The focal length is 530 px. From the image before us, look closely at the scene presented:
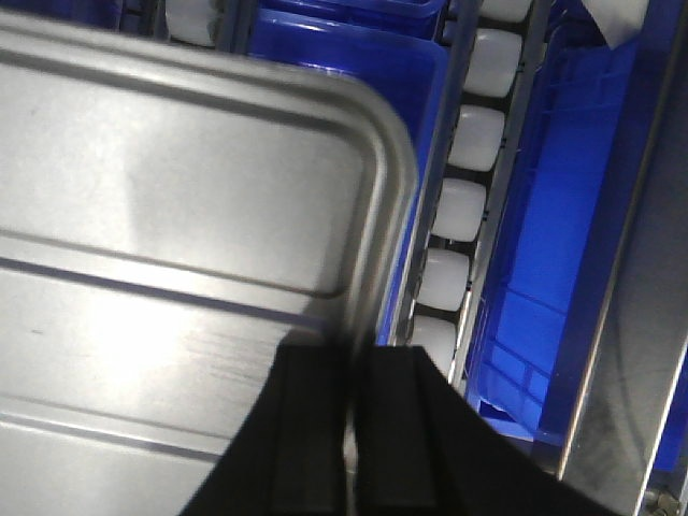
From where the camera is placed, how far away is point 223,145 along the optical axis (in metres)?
0.115

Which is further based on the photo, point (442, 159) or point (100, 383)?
point (442, 159)

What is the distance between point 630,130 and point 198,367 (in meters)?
0.205

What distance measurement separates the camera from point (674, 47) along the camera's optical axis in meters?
0.217

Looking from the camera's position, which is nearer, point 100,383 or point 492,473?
point 492,473

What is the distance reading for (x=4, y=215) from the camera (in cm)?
11.8

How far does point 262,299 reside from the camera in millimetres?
121

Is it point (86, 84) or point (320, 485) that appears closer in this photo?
point (320, 485)

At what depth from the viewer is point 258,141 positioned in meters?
0.114

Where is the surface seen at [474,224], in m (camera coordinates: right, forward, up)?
(0.071, 0.286, 0.008)

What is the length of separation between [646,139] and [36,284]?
0.229 metres

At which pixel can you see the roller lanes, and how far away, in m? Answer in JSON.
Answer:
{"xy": [462, 205], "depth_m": 0.277}

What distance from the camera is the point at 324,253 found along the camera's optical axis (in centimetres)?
12.0

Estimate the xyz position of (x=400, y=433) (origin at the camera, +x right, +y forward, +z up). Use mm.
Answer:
(9, 85, -31)

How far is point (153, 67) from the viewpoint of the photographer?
0.107 meters

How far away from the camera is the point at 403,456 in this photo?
0.264 ft

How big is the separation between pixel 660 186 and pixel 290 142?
17.7 cm

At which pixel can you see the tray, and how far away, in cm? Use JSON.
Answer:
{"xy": [162, 194], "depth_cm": 11.8}

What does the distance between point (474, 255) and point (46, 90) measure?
22.7 centimetres
